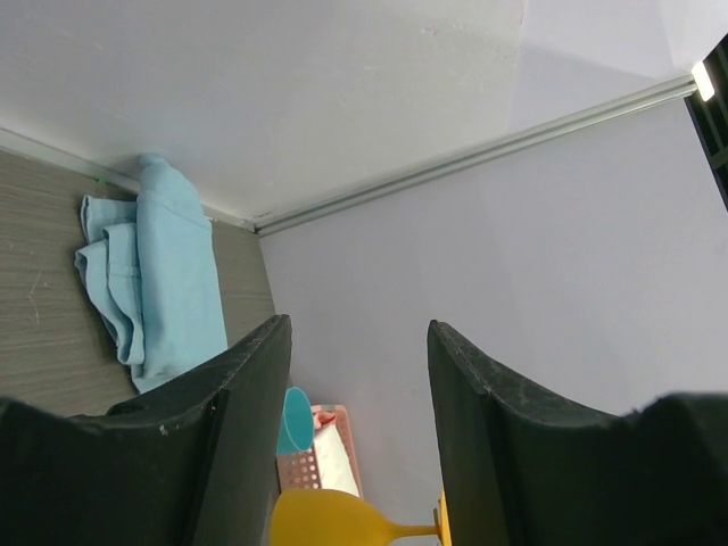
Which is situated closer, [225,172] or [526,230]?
[225,172]

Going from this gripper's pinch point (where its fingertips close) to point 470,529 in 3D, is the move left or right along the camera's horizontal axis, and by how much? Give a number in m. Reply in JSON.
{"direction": "right", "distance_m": 0.023}

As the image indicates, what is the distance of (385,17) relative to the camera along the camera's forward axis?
0.486 metres

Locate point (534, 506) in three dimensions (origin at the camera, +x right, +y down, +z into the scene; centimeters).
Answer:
(2.4, 3.2, 6.1)

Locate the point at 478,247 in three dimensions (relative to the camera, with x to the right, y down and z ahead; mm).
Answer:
(245, -60, 957)

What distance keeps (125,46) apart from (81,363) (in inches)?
13.12

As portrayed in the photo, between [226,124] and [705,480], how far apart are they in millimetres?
655

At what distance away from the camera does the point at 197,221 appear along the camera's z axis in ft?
2.159

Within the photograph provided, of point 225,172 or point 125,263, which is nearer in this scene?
point 125,263

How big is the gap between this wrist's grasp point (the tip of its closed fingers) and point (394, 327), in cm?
84.5

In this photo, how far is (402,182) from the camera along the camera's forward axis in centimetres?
98.8

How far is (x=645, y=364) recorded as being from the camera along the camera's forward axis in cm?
86.1

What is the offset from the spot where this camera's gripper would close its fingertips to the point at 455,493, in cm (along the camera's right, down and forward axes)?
(2.3, 3.3, -4.8)

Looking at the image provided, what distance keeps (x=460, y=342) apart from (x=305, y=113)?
23.13 inches

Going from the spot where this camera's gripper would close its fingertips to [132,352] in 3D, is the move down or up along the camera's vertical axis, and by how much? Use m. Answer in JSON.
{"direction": "down", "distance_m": 0.073}

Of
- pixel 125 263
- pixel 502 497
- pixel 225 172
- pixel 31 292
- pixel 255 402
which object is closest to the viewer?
pixel 502 497

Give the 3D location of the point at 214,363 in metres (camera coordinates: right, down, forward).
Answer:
(-0.034, 0.020, 0.100)

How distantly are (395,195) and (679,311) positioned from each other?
617mm

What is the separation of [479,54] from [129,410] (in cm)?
65.4

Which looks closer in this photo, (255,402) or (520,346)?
(255,402)

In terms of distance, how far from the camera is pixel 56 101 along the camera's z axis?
1.563ft

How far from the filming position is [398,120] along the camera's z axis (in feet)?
2.402

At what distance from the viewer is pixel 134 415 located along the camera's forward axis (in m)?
0.067

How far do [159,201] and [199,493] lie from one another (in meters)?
0.597

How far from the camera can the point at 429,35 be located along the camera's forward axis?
53.7 cm

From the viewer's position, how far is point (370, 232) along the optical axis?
101.5cm

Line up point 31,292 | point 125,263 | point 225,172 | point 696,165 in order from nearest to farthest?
point 31,292 < point 125,263 < point 225,172 < point 696,165
